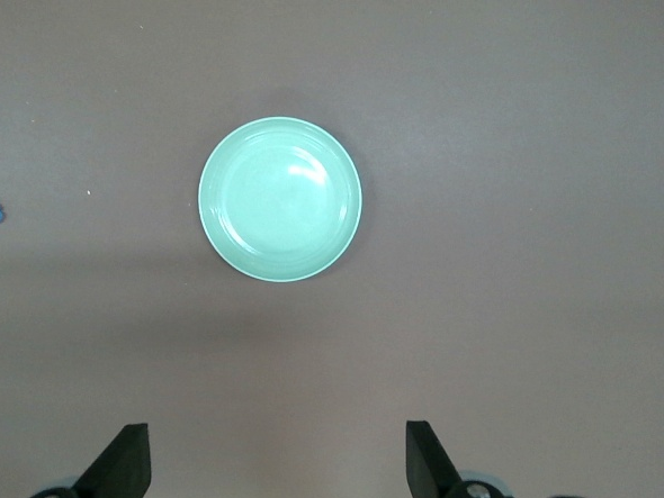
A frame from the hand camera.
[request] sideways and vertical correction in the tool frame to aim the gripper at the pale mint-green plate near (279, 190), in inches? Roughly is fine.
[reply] left: 1 in, then up: 5 in
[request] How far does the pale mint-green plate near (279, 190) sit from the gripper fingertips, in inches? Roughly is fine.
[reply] 16 in
